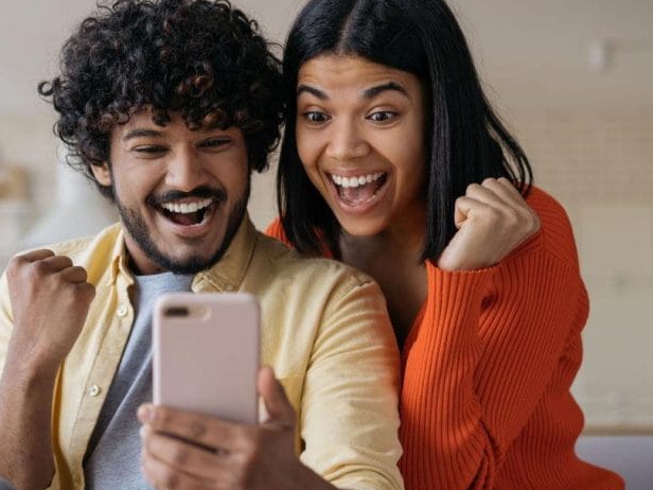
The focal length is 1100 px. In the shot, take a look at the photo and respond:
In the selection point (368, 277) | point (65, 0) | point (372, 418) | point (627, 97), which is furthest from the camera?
point (627, 97)

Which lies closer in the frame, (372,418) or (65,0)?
(372,418)

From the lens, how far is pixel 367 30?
1650 mm

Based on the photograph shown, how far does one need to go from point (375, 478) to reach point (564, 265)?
1.82 feet

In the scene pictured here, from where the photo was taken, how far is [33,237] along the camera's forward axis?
3799mm

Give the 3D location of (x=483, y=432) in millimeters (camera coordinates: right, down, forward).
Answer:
(223, 266, 1575)

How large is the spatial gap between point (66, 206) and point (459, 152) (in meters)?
2.69

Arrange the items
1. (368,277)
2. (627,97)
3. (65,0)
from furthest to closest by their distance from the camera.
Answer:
(627,97) > (65,0) > (368,277)

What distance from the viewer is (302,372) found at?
1544mm

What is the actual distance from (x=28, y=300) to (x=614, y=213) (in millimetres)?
7205

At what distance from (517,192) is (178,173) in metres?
0.48

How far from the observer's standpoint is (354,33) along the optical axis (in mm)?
1655

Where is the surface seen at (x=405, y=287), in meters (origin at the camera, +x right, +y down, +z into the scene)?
(0.13, 0.07, 1.80)

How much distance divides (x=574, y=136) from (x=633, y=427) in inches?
96.0

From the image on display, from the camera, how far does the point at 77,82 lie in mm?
1661

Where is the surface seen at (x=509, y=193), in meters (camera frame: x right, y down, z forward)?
(0.26, -0.07, 1.55)

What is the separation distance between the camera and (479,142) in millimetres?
1699

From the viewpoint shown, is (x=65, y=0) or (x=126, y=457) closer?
(x=126, y=457)

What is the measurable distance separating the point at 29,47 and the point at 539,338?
5.28 metres

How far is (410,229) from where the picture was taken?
5.97ft

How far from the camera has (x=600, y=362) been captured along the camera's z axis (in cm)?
811

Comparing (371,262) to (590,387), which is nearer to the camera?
(371,262)

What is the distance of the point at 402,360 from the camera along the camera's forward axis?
169cm
